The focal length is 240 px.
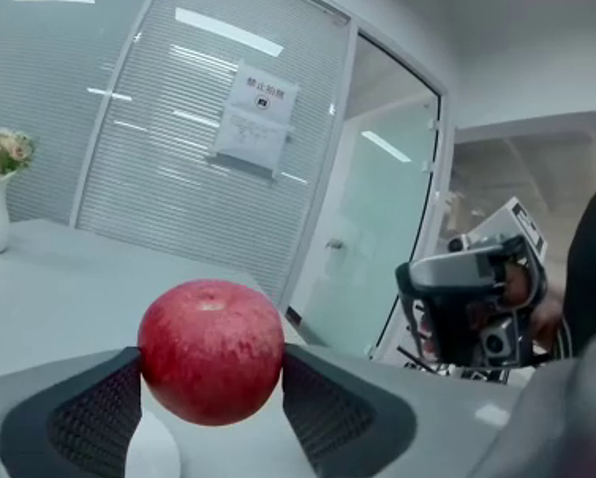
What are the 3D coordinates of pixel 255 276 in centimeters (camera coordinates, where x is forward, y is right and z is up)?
(119.9, -21.1, -19.1)

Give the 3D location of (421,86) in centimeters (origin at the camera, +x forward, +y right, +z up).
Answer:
(175.1, 106.0, 118.1)

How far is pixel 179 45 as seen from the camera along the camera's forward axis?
849mm

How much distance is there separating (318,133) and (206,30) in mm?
792

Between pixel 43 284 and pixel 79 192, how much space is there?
0.658m

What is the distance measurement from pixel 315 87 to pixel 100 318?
4.608ft

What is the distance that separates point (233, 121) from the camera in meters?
1.026

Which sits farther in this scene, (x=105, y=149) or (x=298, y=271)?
(x=298, y=271)

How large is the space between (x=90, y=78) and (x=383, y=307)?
2262 millimetres

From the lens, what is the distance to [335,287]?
2.200 metres

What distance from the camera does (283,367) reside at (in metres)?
0.097

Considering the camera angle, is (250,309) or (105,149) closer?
(250,309)

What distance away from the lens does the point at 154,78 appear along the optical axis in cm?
82.4

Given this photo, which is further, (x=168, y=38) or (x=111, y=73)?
(x=168, y=38)

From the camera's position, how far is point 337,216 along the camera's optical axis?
84.16 inches

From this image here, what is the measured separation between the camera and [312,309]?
94.10 inches

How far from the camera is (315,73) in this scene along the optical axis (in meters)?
1.204

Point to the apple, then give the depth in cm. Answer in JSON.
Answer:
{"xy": [211, 352], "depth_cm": 7.6}

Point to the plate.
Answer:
[155, 466]
